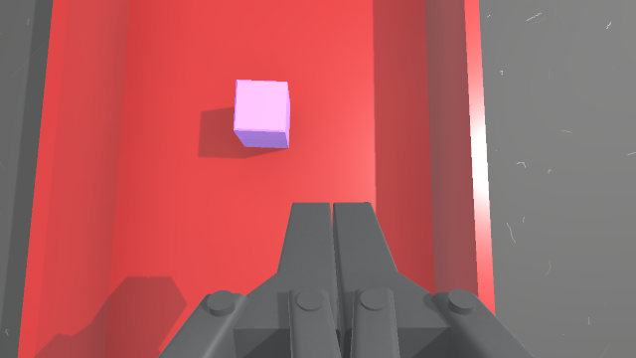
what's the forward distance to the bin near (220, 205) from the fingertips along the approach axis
10.5 cm
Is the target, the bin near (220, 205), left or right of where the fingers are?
left
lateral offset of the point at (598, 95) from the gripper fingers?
right 16.9 cm
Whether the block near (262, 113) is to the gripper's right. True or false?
false
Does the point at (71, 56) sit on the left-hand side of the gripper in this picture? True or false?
true
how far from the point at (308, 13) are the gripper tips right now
17.7 cm
